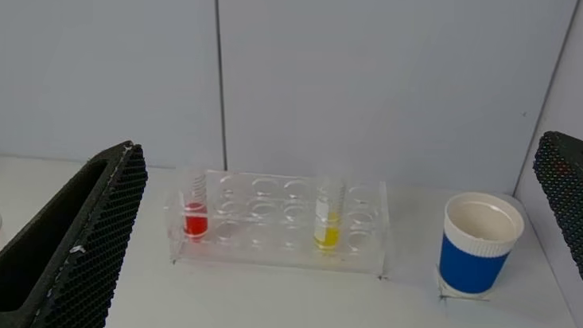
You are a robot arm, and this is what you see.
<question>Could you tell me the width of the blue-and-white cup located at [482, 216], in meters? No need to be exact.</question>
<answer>~0.06 m</answer>
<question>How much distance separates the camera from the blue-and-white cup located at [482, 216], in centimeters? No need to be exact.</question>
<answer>~54 cm</answer>
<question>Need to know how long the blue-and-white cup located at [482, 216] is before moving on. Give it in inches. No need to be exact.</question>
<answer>~4 in</answer>
